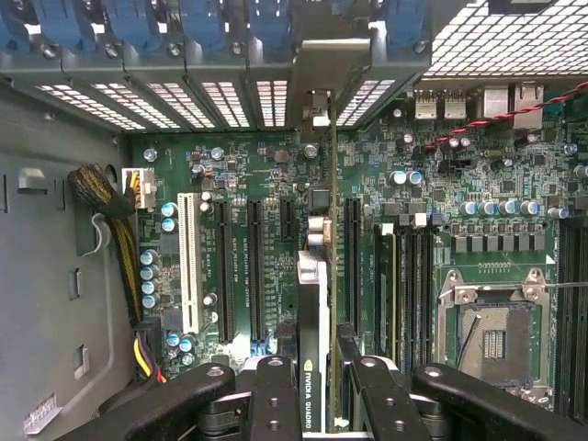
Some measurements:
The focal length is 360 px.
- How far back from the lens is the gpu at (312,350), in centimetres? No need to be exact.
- ~13 cm
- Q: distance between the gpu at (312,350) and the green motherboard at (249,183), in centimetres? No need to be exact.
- ~13 cm
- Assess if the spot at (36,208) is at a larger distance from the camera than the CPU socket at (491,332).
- No
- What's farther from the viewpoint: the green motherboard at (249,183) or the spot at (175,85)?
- The green motherboard at (249,183)
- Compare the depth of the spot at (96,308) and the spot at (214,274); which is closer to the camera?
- The spot at (96,308)
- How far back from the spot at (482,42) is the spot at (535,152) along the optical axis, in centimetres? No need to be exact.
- ~8 cm
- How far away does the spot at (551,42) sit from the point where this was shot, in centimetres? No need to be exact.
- ~15 cm
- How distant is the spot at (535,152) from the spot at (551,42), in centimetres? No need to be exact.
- ~10 cm
